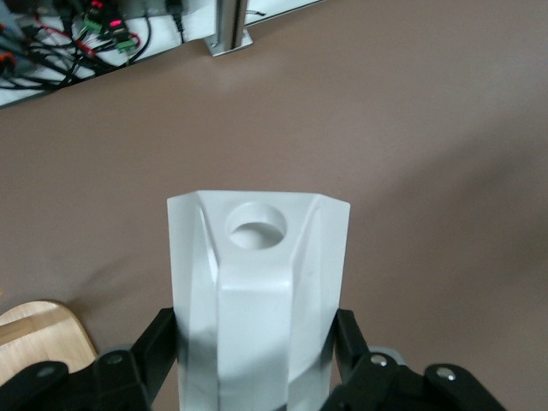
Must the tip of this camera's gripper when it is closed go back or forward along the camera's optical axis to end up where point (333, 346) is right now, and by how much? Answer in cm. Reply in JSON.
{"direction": "back", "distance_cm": 2.3}

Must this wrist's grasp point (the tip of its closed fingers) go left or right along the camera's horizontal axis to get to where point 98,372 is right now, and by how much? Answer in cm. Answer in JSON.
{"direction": "left", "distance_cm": 4.6}

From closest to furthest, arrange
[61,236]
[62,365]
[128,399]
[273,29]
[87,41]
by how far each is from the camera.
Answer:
1. [128,399]
2. [62,365]
3. [61,236]
4. [87,41]
5. [273,29]

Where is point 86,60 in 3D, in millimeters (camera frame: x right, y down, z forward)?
(-324, -253, 558)

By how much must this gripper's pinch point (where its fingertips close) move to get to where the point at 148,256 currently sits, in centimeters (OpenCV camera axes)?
(-19.7, 1.4, 37.2)

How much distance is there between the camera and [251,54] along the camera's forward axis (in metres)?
0.618

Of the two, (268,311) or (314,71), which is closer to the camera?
(268,311)

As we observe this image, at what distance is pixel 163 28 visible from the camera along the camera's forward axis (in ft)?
1.941

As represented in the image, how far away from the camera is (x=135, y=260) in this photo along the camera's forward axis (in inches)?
20.94

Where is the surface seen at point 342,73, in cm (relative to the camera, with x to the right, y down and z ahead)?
(12.8, -26.7, 65.0)

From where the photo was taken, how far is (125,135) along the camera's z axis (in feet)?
1.820

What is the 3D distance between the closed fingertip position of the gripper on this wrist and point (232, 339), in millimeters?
63

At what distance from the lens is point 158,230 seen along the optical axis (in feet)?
1.788

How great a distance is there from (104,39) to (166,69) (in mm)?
115

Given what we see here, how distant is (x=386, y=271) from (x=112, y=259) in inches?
18.63

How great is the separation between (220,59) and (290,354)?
0.598m

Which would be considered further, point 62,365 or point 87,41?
point 87,41

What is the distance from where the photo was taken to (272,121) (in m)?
0.608

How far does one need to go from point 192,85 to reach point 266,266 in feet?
1.837

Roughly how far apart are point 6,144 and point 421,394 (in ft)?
2.124

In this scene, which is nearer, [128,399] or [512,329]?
[128,399]

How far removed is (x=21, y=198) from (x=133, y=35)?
0.329m

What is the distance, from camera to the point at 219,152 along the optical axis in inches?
22.90

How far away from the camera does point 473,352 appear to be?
62.4 cm

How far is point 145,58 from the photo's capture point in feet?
1.898

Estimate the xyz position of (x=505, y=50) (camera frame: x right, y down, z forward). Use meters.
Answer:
(0.513, -0.357, 0.738)

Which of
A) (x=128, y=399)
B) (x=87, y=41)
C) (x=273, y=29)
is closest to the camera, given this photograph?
(x=128, y=399)
